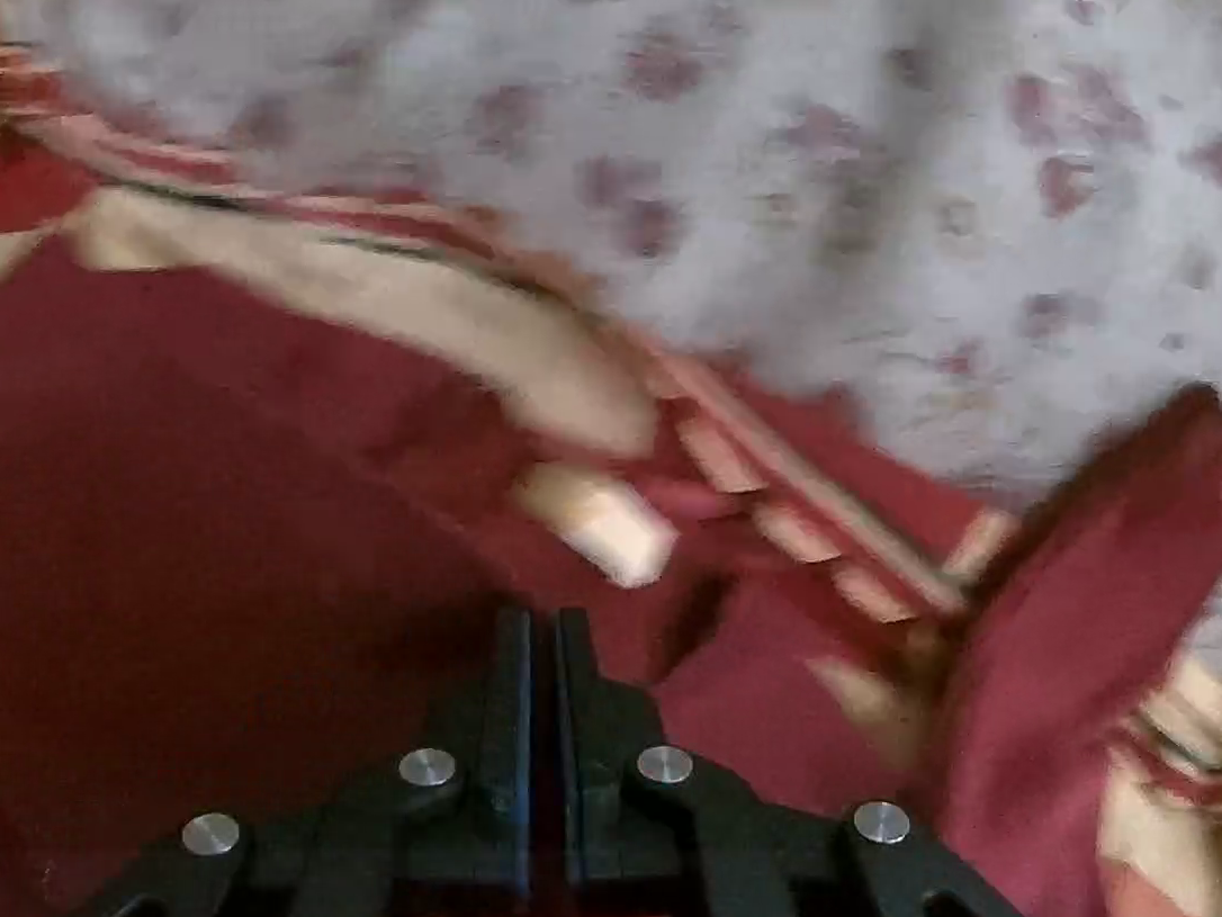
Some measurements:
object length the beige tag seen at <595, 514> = 4.7 cm
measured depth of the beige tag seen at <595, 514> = 19.8 cm
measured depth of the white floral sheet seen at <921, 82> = 17.6 cm
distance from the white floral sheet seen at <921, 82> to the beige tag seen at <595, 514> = 17.7 cm
